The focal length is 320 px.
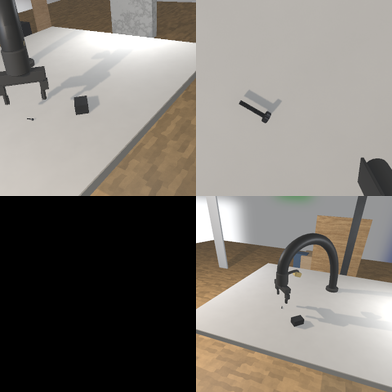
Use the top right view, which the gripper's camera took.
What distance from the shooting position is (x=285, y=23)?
180 mm

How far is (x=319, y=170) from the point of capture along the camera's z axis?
0.22m

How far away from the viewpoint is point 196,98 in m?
0.19

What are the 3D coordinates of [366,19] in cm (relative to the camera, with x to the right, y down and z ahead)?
(4.0, -4.3, 18.3)

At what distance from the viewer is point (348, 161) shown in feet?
0.70

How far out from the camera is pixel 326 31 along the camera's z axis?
184 mm

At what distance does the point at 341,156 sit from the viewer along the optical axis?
0.21 m

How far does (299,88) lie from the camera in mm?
195

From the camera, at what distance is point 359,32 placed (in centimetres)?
18.5

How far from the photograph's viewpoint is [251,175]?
8.41 inches

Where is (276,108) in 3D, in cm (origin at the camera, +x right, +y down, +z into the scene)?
(-1.0, 0.7, 19.8)

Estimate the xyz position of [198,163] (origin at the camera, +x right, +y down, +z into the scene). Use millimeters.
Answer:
(-63, 43, 208)
